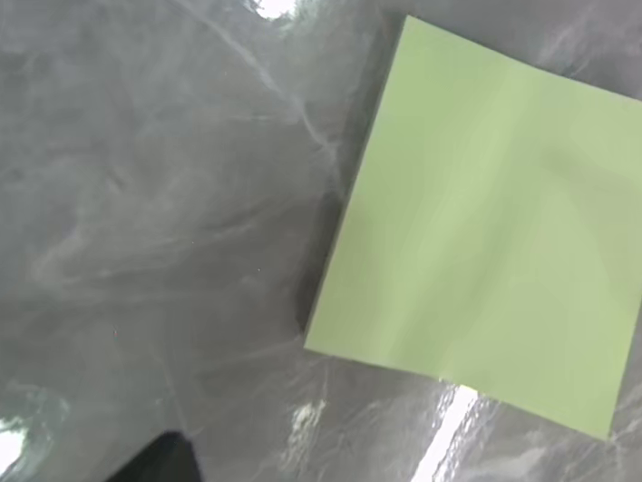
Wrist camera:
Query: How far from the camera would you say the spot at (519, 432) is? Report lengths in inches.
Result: Close to 6.7 in.
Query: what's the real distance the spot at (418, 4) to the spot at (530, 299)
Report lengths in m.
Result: The distance is about 0.077 m.
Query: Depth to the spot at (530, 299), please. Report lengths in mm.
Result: That's 152 mm.
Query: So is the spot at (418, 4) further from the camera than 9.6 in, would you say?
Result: no
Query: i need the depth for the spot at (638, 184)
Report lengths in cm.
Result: About 14.1 cm.
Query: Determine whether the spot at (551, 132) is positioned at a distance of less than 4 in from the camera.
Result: no
